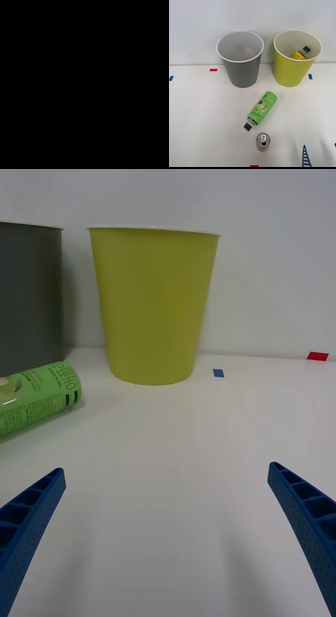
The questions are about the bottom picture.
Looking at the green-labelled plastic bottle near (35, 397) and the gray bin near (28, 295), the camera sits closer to the green-labelled plastic bottle.
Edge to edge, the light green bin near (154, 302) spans 17 cm.
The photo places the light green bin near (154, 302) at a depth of 39 cm.
